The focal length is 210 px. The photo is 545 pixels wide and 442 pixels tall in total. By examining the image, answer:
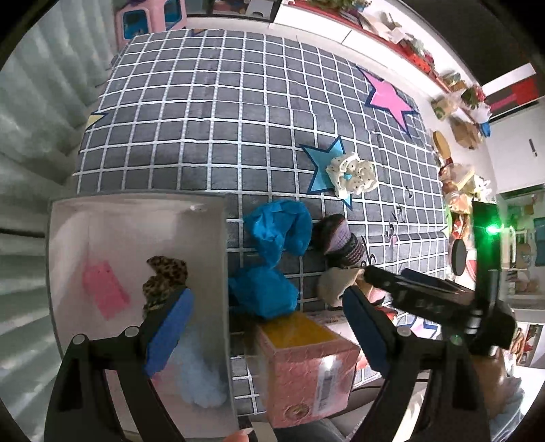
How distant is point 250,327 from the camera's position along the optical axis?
8.94 inches

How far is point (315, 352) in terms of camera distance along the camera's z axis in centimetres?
14.4

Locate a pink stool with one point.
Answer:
[149,17]

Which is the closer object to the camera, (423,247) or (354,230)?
(354,230)

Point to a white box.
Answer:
(218, 238)

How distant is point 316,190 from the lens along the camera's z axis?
31.3cm

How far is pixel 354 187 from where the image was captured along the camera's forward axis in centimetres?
28.7

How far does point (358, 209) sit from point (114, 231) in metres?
0.38

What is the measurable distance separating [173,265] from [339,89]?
449 millimetres

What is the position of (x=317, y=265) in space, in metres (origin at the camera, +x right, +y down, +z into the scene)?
(0.074, 0.051, 0.302)

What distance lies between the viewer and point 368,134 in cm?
35.5

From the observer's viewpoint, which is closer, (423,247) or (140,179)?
(140,179)

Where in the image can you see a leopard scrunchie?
(165,277)

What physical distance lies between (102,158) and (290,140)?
0.30 metres

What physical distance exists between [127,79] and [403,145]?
1.956 feet

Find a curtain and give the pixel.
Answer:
[30,119]

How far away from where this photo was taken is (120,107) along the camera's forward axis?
0.23 meters

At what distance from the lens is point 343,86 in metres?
0.35

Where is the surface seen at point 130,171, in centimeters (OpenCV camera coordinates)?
(-19.3, -8.5, 24.0)

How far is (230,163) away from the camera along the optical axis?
0.919ft

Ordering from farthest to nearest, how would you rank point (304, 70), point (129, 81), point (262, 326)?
point (304, 70), point (129, 81), point (262, 326)

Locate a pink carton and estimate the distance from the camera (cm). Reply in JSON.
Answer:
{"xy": [306, 360], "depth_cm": 13.2}
